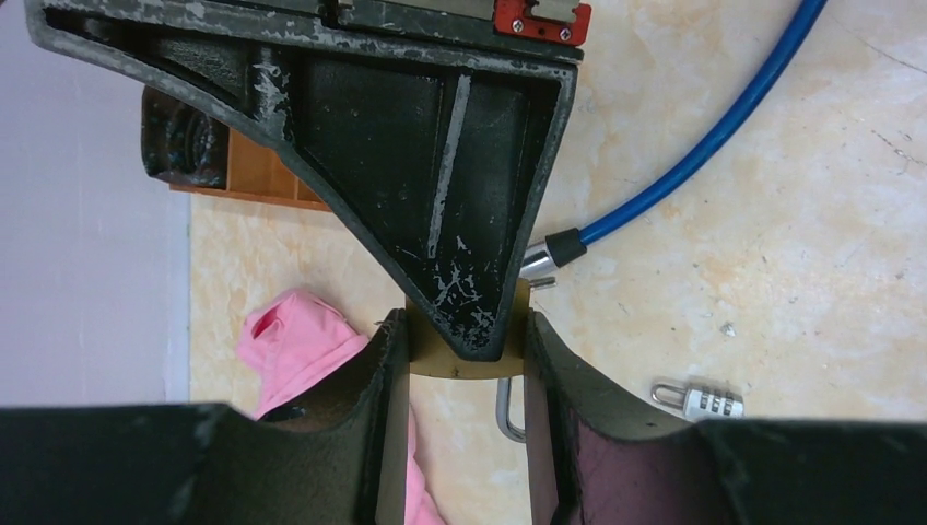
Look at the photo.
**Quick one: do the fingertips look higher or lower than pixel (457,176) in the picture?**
lower

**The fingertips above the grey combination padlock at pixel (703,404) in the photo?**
yes

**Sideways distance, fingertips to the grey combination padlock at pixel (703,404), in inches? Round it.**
right 6in

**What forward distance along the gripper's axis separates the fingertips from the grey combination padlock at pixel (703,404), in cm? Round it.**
roughly 4cm

